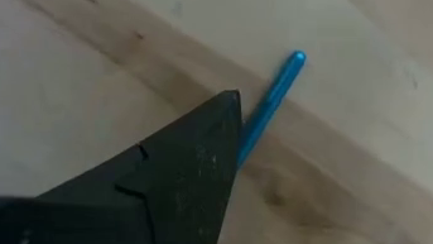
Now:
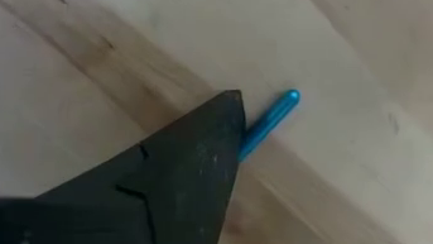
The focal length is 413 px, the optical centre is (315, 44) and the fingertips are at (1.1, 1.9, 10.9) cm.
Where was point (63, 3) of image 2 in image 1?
[92, 2]
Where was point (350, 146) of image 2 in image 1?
[369, 103]
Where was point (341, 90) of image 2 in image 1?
[353, 51]
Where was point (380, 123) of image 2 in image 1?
[396, 79]
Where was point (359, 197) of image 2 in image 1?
[386, 154]
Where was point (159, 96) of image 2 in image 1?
[189, 79]
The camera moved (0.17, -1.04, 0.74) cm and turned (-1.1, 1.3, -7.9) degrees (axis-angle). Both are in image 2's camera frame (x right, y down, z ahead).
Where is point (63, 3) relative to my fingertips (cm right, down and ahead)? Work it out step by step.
Match in image 1: (92, 2)
Lens distortion: small
Without the rotation = (92, 2) rotated by (1.1, -1.3, 7.9) degrees = (88, -38)
Parallax in y = -38 - 3 = -41 px
Pixels from centre = -38 - 44 = -82 px
Depth = (focal length × move down - pixels from centre × move ahead) / parallax = (413 × (-1.04) - (-82) × 0.74) / (-41) = (-429.52 - (-60.68)) / (-41) = -368.84 / (-41) = 9.0 cm
Right of the camera = (x - centre x) × depth / focal length = (63 - 315) × 9.0 / 413 = -5.5 cm
Down from the camera = (y - centre y) × depth / focal length = (3 - 44) × 9.0 / 413 = -0.9 cm
From the fingertips = (right, down, depth) - fingertips = (-5.5, -0.9, 9.0) - (1.1, 1.9, 10.9) = (-6.6, -2.8, -1.9) cm
Between the fingers? no
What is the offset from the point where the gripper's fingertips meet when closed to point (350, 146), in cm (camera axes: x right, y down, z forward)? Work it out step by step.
Match in image 1: (369, 103)
Lens distortion: small
Without the rotation = (369, 103) rotated by (1.1, -1.3, 7.9) degrees = (351, 101)
Parallax in y = 101 - 146 = -45 px
Pixels from centre = 101 - 44 = 57 px
Depth = (focal length × move down - pixels from centre × move ahead) / parallax = (413 × (-1.04) - 57 × 0.74) / (-45) = (-429.52 - 42.18) / (-45) = -471.7 / (-45) = 10.5 cm
Right of the camera = (x - centre x) × depth / focal length = (350 - 315) × 10.5 / 413 = 0.9 cm
Down from the camera = (y - centre y) × depth / focal length = (146 - 44) × 10.5 / 413 = 2.6 cm
From the fingertips = (right, down, depth) - fingertips = (0.9, 2.6, 10.5) - (1.1, 1.9, 10.9) = (-0.2, 0.7, -0.4) cm
Between the fingers? yes
